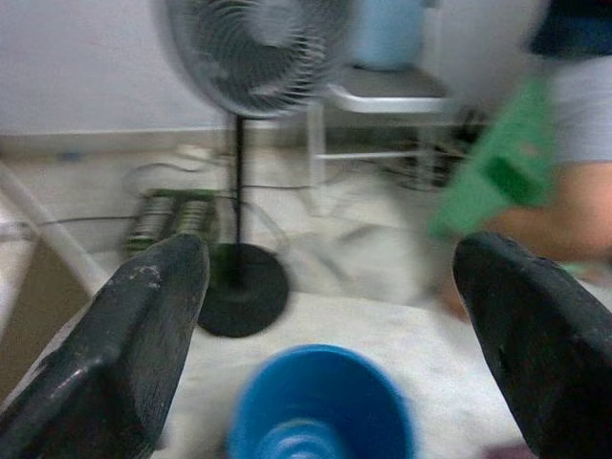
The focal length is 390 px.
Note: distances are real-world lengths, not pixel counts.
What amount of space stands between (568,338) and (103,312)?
0.242 ft

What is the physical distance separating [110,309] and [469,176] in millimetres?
1099

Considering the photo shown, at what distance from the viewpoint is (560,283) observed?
0.226ft

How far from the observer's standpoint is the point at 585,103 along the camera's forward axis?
0.671 meters

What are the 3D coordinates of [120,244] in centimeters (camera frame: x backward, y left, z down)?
(-102.9, 49.0, 3.7)

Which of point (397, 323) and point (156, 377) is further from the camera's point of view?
point (397, 323)

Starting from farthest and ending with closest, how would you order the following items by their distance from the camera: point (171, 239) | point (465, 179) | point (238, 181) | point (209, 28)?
point (465, 179) > point (238, 181) > point (209, 28) > point (171, 239)

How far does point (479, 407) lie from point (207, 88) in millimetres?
849

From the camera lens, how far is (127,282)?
0.225ft

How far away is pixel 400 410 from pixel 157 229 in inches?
25.28

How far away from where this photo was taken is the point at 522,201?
35.91 inches

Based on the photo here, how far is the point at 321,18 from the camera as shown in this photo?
1.673 feet

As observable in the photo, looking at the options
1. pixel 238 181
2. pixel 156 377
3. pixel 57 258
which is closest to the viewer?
pixel 156 377

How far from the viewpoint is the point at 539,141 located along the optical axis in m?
0.861

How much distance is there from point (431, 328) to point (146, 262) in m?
0.998

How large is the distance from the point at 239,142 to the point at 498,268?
66.7 cm

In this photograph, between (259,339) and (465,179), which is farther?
(465,179)

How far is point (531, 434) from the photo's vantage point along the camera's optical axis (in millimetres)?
70

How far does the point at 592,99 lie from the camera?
0.663 m

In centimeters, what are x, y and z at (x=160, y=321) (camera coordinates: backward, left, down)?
(-6.9, 2.6, 1.6)

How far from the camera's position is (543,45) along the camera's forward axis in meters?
0.793

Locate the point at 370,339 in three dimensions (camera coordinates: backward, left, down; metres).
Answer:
(-0.931, -0.153, 0.262)

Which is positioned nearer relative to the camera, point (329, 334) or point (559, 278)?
point (559, 278)
